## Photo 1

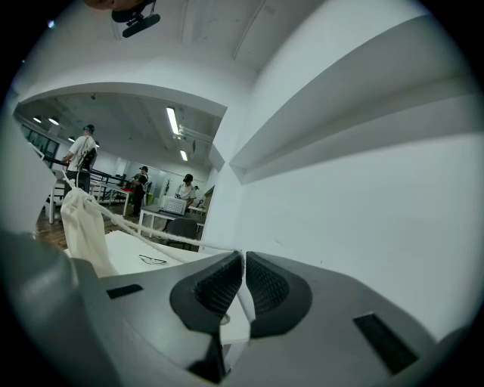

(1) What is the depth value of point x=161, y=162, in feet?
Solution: 17.0 ft.
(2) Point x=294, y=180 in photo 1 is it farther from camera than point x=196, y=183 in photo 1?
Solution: No.
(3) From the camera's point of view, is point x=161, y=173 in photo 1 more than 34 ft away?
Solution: No.
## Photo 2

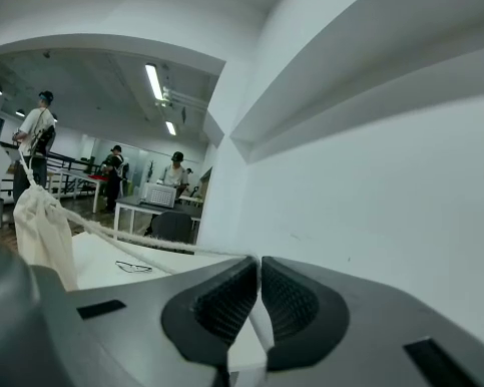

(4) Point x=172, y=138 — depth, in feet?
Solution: 18.7 ft.
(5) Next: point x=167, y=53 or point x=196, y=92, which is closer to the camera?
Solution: Point x=167, y=53.
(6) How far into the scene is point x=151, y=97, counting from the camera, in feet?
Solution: 13.4 ft.
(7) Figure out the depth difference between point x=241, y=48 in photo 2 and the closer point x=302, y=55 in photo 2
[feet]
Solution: 2.5 ft.
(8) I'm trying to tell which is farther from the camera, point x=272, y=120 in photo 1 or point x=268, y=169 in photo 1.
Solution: Point x=268, y=169 in photo 1.
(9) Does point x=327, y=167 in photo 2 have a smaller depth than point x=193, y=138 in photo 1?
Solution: Yes.
